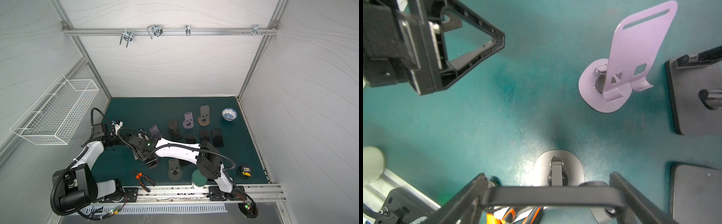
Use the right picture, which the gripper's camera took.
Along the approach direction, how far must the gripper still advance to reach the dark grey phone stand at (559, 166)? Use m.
Approximately 0.071 m
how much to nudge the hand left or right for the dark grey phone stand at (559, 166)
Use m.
Right 0.019 m
